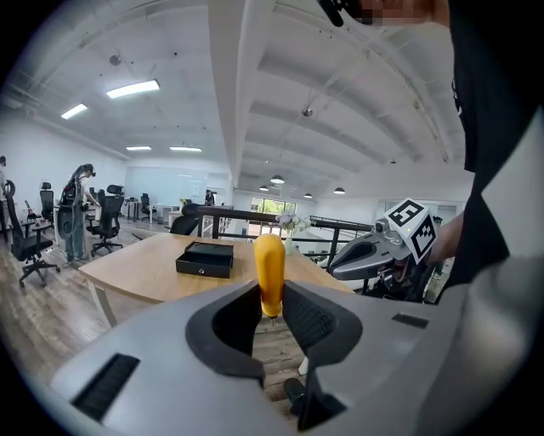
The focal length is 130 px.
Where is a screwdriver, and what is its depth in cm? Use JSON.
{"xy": [269, 271], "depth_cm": 9.3}
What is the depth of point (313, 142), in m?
4.06
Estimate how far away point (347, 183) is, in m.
6.02
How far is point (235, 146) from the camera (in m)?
2.19
